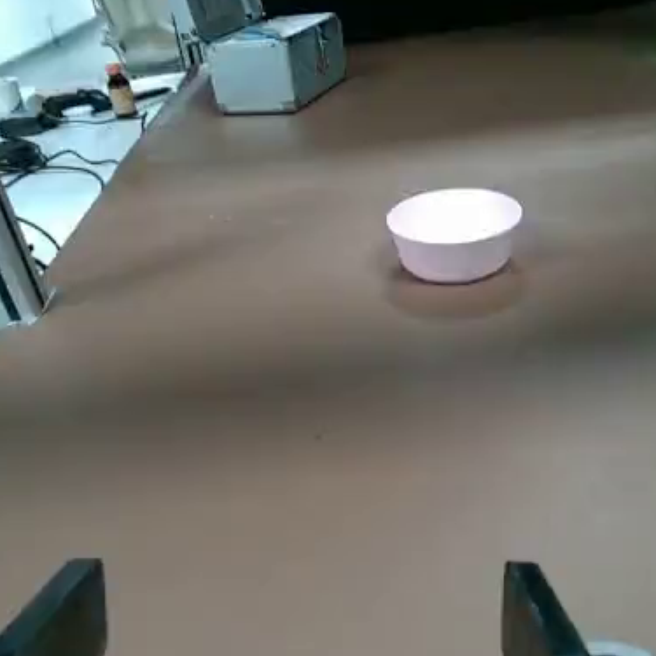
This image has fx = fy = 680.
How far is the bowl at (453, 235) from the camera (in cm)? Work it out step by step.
Actual span: about 10.1 cm
Edge pixels: (392, 236), (511, 236)
Apparent span = 511 - 392 = 119 px
Distance from the camera = focal length * actual span / apparent span = 680 * 10.1 / 119 = 57.7 cm
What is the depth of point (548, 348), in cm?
49.7
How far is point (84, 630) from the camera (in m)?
0.131
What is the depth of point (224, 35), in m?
1.219
